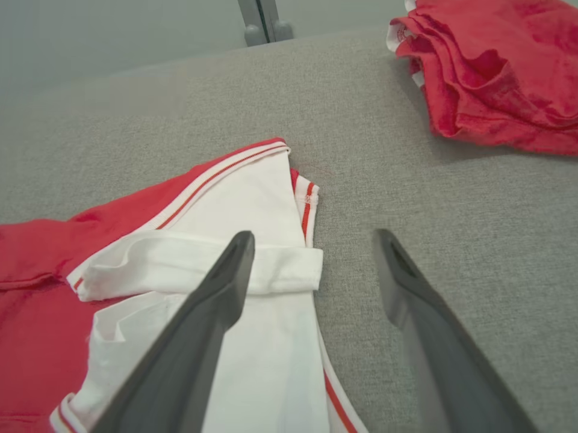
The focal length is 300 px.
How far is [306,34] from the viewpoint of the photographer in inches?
26.29

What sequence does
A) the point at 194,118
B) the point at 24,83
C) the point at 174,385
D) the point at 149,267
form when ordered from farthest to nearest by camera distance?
the point at 24,83
the point at 194,118
the point at 149,267
the point at 174,385

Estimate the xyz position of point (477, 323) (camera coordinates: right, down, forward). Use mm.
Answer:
(98, 56, 149)

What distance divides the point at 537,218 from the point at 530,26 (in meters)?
0.173

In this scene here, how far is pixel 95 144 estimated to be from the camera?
28.1 centimetres

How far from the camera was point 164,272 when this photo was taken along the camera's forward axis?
0.169m

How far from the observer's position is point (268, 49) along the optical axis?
33.4 cm

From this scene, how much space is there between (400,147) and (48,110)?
39.5cm

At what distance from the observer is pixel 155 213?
206 millimetres

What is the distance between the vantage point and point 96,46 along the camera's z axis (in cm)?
69.7

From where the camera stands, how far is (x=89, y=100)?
34.0 cm

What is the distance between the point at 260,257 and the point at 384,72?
0.211 metres

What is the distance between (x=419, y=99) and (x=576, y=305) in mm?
175

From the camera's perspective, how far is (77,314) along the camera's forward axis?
0.613ft

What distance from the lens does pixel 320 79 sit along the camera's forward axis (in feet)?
0.906

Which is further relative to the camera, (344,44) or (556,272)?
(344,44)

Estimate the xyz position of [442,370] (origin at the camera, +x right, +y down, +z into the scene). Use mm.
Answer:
(33, 33, 62)

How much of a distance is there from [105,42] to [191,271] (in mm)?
775

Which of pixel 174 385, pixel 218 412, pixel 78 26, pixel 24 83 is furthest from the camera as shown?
pixel 24 83

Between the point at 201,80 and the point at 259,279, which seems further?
the point at 201,80

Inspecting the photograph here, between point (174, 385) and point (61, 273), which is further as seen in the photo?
point (61, 273)

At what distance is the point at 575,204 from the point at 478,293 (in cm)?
8.8

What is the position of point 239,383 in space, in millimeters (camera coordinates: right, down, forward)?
(-24, 83, 147)
